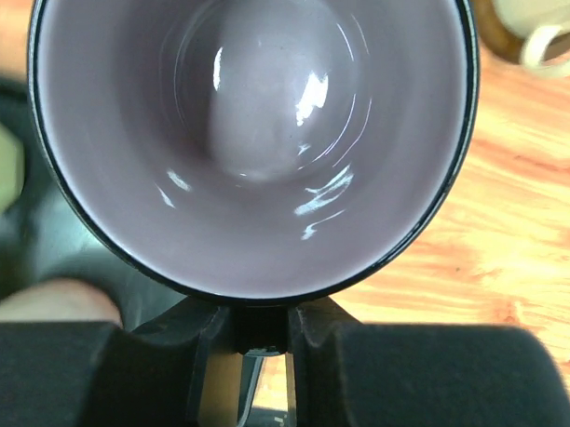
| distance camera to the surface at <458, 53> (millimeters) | 71 |
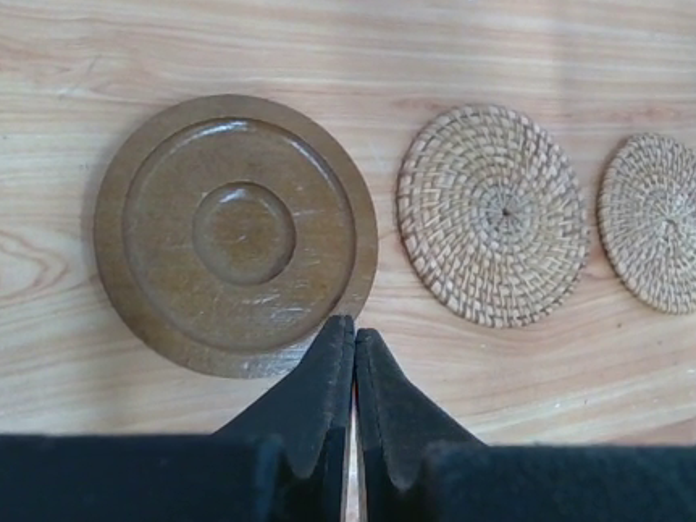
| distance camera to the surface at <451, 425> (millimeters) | 84 |
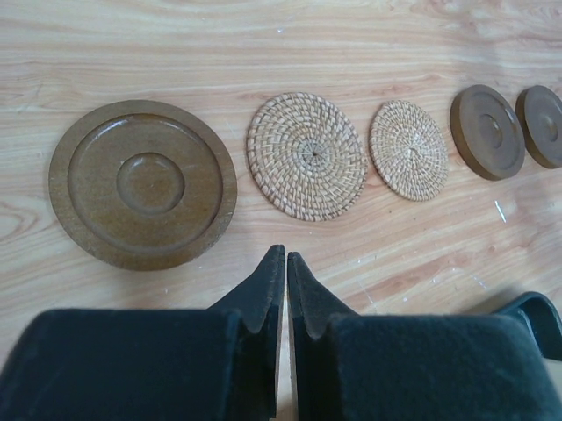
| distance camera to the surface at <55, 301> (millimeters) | 188 |
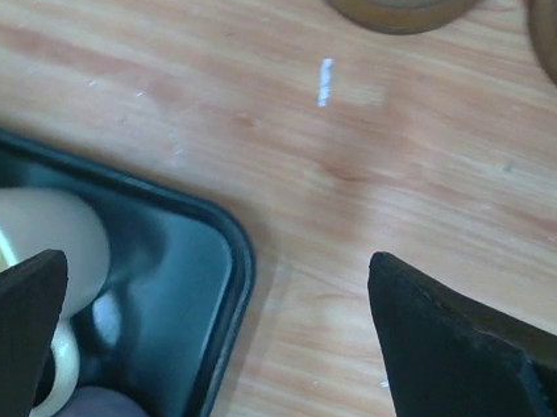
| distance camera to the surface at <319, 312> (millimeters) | 291 |
